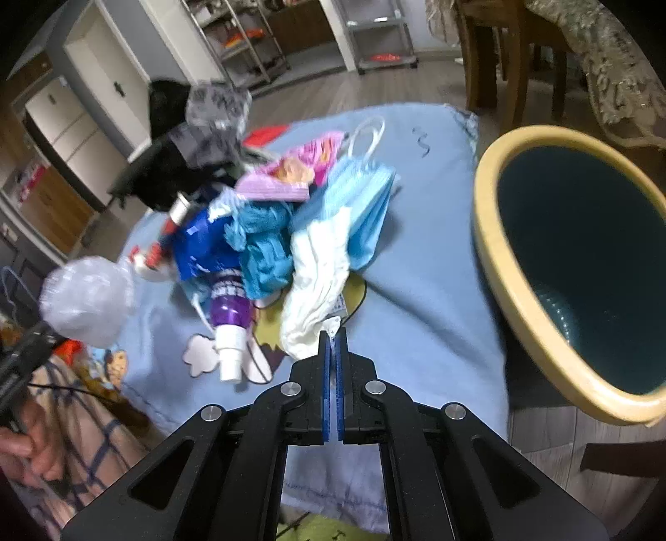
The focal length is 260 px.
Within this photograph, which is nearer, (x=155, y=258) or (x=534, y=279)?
(x=155, y=258)

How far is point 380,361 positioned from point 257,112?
1.623m

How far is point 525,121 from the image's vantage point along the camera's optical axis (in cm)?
50.2

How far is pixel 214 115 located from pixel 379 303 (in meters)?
0.199

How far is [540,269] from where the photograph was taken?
270 millimetres

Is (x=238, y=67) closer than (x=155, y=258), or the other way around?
(x=155, y=258)

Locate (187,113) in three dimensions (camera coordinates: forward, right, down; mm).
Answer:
(154, -121, -133)

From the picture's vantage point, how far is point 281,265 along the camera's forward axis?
162 mm

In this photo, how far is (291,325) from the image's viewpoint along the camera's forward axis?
135 millimetres

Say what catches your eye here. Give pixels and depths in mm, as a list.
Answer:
- white crumpled mask (318, 283): 140 mm
- yellow-rimmed bin (499, 266): 119 mm
- pink mask (291, 170): 165 mm
- purple bottle (229, 303): 164 mm

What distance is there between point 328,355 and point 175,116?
0.220 meters

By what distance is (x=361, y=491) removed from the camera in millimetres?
105

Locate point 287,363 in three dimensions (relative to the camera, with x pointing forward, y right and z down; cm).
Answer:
(16.1, -3.1, 5.9)

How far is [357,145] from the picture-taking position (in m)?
0.270

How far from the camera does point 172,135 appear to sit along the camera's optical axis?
146 mm

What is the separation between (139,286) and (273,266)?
25.2 centimetres

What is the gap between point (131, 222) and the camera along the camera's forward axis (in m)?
1.196

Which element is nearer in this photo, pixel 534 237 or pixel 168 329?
pixel 168 329
